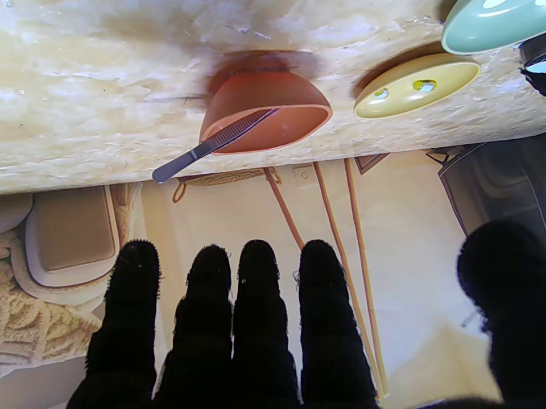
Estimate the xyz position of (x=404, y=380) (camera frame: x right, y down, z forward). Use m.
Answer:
(0.221, 0.296, 0.522)

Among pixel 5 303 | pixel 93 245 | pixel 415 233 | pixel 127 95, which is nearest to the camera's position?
pixel 127 95

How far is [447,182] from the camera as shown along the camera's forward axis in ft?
2.399

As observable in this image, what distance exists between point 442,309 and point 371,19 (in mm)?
580

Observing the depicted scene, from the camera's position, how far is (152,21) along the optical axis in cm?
15.2

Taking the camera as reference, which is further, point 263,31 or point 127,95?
point 127,95

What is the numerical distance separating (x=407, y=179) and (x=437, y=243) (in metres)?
0.149

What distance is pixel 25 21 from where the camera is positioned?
13.5 centimetres

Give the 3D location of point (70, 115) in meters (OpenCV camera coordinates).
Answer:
(-0.147, -0.065, 0.223)

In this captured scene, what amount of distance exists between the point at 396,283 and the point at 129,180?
1.616 ft

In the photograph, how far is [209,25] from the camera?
0.533ft

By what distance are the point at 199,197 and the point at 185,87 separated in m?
0.299

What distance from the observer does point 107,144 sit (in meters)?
0.289

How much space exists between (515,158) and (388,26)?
32.98 inches

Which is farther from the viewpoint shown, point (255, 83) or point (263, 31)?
point (255, 83)

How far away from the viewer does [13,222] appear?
1.248 feet

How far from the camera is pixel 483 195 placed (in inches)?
30.49

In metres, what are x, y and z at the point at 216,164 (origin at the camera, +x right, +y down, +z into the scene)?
(-0.081, -0.057, 0.444)

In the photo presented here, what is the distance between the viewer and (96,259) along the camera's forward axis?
0.402 m

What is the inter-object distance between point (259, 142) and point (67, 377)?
340 mm

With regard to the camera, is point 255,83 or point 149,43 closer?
point 149,43

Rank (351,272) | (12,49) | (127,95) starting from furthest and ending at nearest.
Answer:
(351,272) → (127,95) → (12,49)

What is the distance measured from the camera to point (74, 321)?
367 millimetres
